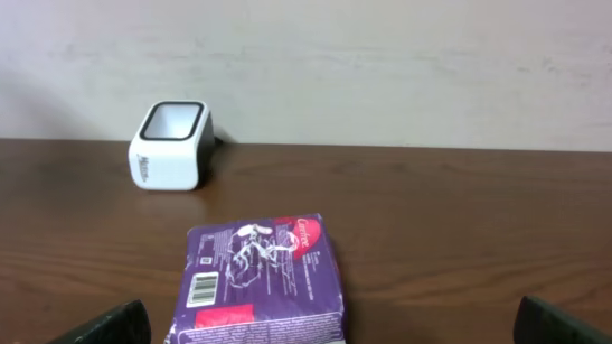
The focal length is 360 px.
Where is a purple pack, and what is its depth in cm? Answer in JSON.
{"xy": [259, 314], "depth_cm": 22.5}
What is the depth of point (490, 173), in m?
0.518
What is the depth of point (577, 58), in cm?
51.8
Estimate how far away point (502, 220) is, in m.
0.419
